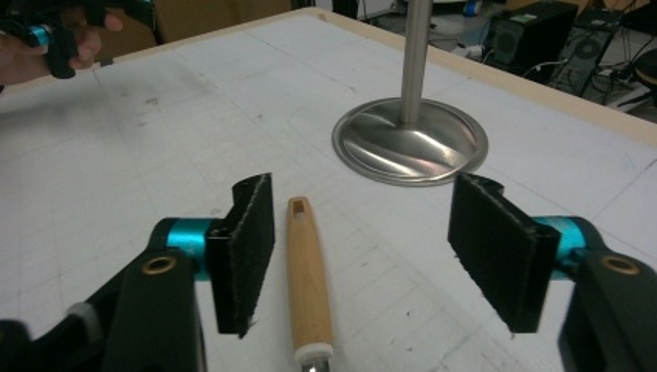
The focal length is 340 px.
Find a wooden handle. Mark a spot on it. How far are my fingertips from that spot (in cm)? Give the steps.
Where the fingertips would meet: at (354, 205), depth ≈ 11.2 cm
Wooden handle: at (309, 279), depth ≈ 19.5 cm
Ahead = object depth − fingertip depth = 19.5 − 11.2 = 8.3 cm
Right of the fingertips ≈ -2.0 cm
Down from the fingertips ≈ 4.8 cm
Total distance = √(ahead² + right² + down²) = √(8.3² + (-2.0)² + 4.8²) = 9.8 cm
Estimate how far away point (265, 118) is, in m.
0.373
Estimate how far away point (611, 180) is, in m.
0.265
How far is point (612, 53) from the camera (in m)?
1.749
